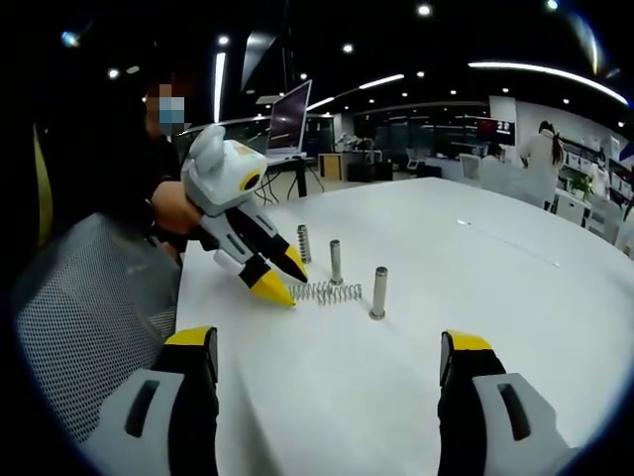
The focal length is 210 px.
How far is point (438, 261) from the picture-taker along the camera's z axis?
0.956 feet

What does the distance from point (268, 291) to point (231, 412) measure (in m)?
0.129

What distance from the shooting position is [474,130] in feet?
10.957

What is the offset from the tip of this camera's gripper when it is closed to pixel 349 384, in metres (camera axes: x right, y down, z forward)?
(0.015, 0.052, 0.014)

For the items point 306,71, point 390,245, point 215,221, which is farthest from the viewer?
point 306,71

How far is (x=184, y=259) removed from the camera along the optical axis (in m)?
0.356

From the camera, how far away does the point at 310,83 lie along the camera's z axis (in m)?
0.494

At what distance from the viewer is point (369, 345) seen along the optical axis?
17.4cm

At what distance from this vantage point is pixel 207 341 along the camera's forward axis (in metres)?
0.084

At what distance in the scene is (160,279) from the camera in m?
0.258

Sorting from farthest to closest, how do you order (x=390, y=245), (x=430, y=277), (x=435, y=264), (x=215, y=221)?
(x=390, y=245), (x=435, y=264), (x=430, y=277), (x=215, y=221)

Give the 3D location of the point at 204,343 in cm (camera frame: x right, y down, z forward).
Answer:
(-5.9, 4.9, 8.1)

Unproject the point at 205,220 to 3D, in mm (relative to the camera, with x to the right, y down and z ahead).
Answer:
(-119, -21, 184)

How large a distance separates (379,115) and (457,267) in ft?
18.871

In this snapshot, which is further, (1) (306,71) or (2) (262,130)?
(2) (262,130)

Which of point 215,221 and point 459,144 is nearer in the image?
point 215,221

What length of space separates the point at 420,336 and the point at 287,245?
7.23 inches

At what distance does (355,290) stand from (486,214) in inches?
19.81

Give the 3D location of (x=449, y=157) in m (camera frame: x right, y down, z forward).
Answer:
(2.814, -1.926, 3.884)

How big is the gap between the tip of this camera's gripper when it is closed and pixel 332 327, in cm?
7.8

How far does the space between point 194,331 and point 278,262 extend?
16.3cm

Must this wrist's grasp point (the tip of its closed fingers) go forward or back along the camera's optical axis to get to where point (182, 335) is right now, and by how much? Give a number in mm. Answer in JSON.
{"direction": "back", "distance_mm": 43}

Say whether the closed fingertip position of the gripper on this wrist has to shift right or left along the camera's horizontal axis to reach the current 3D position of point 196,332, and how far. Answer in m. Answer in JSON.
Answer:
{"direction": "left", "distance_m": 0.072}

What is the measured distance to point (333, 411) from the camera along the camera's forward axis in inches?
4.65

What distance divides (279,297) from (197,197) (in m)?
0.135

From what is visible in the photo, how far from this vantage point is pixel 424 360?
14.8cm
